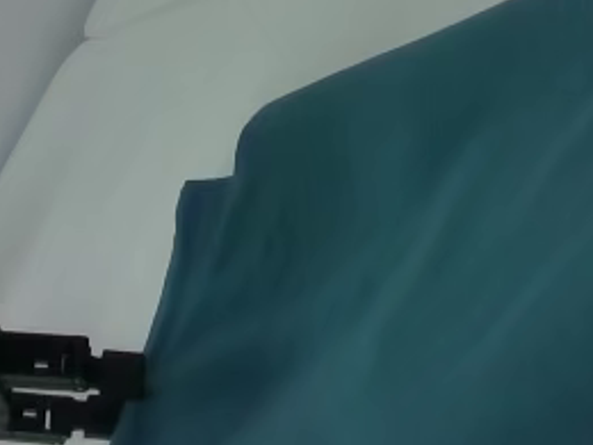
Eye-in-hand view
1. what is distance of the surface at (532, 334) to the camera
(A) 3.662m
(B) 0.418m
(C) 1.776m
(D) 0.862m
B
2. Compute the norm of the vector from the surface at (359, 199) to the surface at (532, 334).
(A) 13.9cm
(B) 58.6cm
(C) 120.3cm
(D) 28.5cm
A
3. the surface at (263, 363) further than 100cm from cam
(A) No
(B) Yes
A
